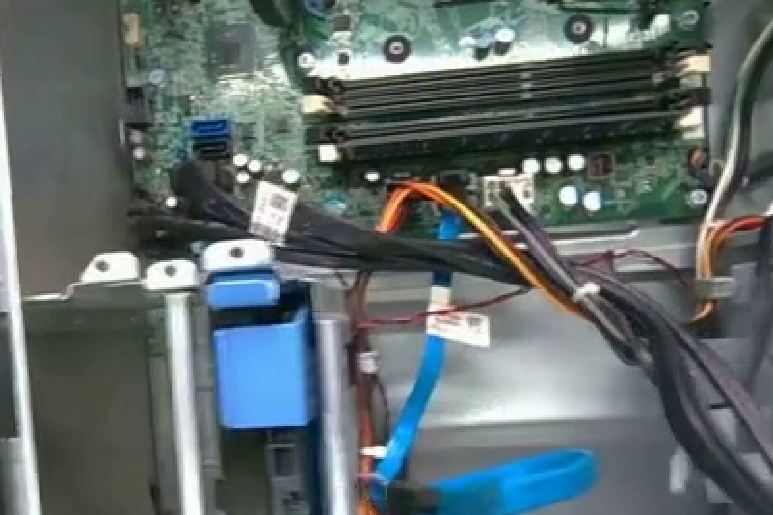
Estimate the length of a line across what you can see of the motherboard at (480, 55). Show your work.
True size: about 24.1 cm
Edges: (124, 55), (706, 55)
Apparent size = 706 - 124 = 582 px
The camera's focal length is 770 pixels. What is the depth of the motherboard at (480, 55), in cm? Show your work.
Distance = focal length * true size / apparent size = 770 * 24.1 / 582 = 31.9 cm
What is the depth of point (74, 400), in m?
0.270
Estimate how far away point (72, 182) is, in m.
0.270
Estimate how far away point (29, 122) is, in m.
0.240
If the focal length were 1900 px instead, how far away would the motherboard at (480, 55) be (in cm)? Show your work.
Distance = focal length * true size / apparent size = 1900 * 24.1 / 582 = 78.7 cm
